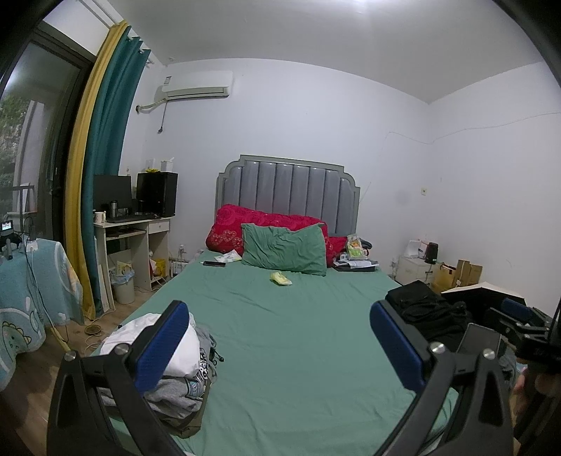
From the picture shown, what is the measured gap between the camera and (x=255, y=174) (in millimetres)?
2181

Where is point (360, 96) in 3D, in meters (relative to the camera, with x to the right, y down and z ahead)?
(1.058, -1.801, 2.141)

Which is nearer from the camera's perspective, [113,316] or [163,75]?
[113,316]

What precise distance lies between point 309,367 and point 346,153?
2273 millimetres

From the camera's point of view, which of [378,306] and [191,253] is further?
[191,253]

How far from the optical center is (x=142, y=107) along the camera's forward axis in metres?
1.832

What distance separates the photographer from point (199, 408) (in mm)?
361

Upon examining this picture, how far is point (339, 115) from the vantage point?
7.136ft

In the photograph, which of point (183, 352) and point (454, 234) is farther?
point (454, 234)

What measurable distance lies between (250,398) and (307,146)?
7.623 feet

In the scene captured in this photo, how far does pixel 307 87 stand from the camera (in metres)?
2.104

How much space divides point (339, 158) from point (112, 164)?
2417 millimetres

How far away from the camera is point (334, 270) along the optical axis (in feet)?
5.463

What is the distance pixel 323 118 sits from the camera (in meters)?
2.175

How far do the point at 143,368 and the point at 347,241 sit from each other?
1909 millimetres

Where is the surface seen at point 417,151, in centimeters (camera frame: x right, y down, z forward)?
(189.7, -118.7, 228.0)

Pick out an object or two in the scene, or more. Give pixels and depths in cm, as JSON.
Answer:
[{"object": "bed", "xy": [298, 351], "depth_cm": 68.4}]

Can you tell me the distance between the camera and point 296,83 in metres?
2.090
